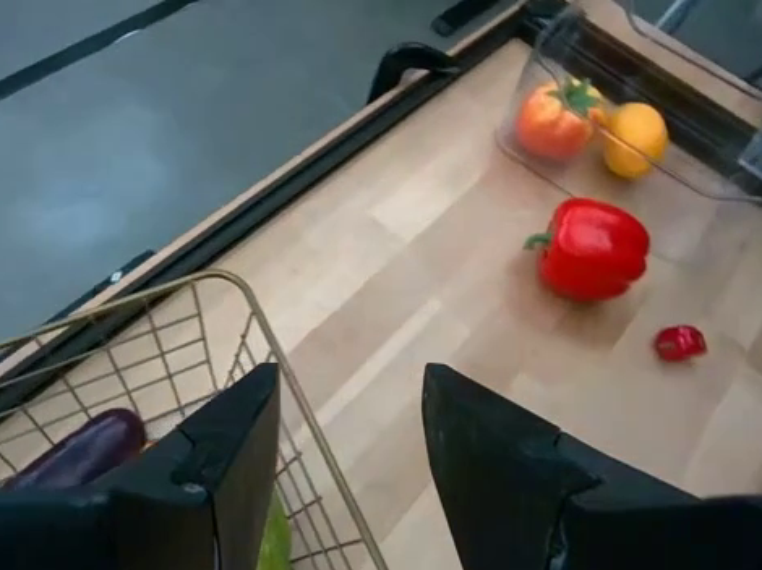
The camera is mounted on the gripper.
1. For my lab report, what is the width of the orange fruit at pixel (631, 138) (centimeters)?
approximately 6.2 centimeters
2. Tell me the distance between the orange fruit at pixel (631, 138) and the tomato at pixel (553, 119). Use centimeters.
approximately 8.4 centimeters
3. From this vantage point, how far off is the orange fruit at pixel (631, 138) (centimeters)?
approximately 50.3 centimeters
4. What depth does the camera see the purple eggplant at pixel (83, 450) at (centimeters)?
approximately 32.2 centimeters
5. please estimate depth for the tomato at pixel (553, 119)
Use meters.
approximately 0.490 meters
